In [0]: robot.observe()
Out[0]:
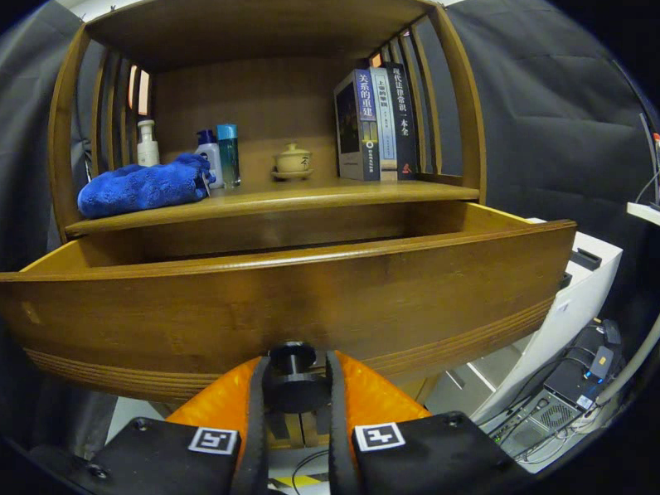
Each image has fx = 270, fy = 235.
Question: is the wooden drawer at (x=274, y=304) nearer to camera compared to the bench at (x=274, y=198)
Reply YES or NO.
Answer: YES

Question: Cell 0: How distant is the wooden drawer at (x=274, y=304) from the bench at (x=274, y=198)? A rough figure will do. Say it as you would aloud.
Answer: seven inches

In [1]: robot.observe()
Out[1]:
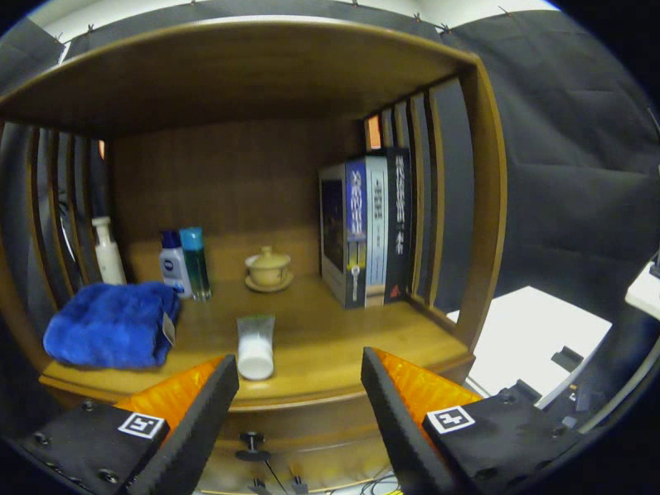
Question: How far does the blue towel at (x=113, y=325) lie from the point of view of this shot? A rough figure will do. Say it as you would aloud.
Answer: nine inches

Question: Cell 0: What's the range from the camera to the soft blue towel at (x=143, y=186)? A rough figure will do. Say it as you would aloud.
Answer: ten inches

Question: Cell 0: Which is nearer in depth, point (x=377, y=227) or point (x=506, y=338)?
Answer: point (x=506, y=338)

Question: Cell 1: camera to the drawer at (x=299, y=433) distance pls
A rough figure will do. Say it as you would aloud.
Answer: nine inches

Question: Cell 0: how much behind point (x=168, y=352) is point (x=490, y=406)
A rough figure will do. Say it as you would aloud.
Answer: twelve inches

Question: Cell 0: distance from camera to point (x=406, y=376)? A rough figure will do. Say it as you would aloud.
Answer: seven inches

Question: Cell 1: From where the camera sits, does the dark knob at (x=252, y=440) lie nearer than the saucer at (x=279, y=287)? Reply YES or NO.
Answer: YES

